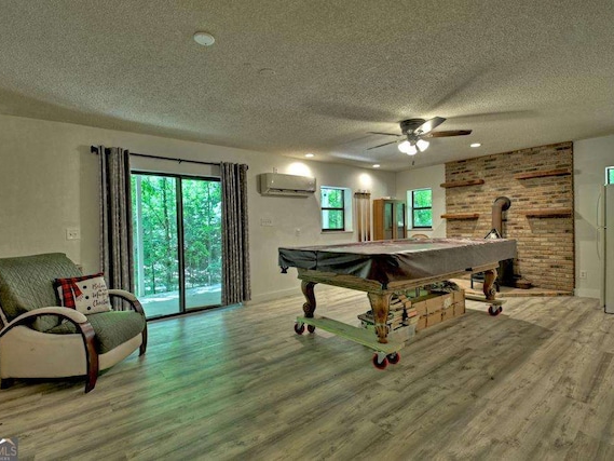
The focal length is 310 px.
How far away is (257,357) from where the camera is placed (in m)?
2.94

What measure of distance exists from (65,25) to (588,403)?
4110 mm

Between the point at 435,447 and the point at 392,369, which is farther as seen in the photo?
the point at 392,369

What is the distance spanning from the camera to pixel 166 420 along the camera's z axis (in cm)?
199

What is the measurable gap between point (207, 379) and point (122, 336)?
2.65ft

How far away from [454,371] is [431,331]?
3.21 feet

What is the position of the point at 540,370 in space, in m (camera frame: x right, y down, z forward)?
(1.90, 1.15, 2.65)

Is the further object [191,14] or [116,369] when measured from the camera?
[116,369]

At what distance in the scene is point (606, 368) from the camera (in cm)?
266

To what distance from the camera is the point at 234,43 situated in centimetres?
210

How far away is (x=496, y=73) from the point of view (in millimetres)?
2657

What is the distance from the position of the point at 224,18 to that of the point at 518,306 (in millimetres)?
5111

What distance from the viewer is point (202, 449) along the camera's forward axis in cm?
173

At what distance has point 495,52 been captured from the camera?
232 centimetres

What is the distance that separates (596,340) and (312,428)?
10.4ft

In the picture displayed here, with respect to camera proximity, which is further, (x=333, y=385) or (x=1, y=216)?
(x=1, y=216)

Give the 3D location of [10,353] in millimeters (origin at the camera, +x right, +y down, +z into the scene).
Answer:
(-2268, 939, 2302)

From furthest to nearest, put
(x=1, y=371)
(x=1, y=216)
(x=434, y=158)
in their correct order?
(x=434, y=158) > (x=1, y=216) > (x=1, y=371)

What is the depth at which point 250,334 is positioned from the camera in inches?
142

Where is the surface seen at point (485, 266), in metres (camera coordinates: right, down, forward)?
(2.23, 0.45, 4.05)

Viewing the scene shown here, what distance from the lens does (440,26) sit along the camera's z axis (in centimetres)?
199

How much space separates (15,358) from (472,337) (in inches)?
163

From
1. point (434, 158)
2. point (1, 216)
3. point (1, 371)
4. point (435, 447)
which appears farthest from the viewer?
point (434, 158)
